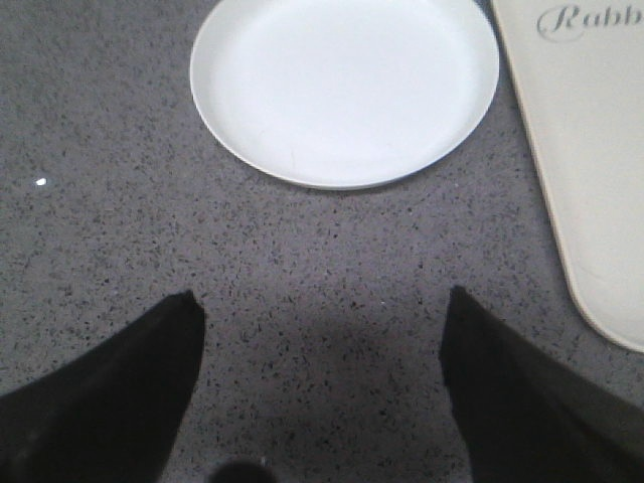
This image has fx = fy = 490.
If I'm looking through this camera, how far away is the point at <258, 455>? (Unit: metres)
0.225 metres
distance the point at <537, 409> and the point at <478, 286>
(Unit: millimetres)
181 millimetres
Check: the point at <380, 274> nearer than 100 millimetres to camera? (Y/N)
N
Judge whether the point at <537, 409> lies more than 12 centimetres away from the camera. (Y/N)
N
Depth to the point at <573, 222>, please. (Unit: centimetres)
25.9 centimetres
